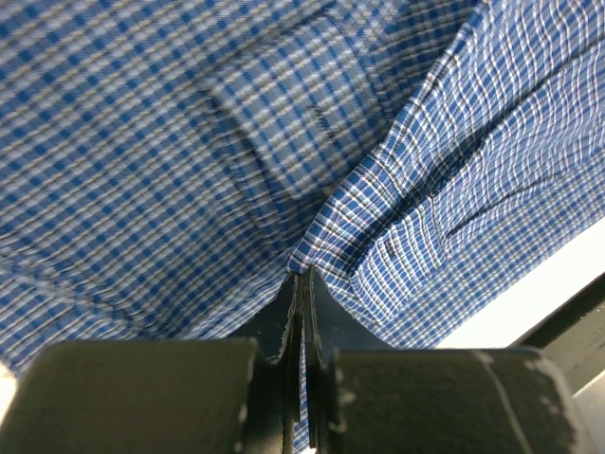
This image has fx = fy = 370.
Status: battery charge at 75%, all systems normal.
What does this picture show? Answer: A close view from a gripper camera shows dark gripper fingers over a blue and white checked garment or cloth lying on a white surface.
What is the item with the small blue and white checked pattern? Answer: It is a piece of fabric, seemingly a shirt or similar garment.
Tell me how far into the scene the blue cloth located at (189, 171) sits, measured from the camera. Measure in cm. Round it. Spell it out. Answer: fourteen centimetres
So how far is point (151, 136) from the blue cloth located at (189, 171)? Measure in cm. Round it. Spell it out. Answer: two centimetres
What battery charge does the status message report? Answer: The battery charge is 75%.
Say how far point (473, 195) is from point (485, 271). Measure in cm. Round it. Spell it out. Answer: six centimetres
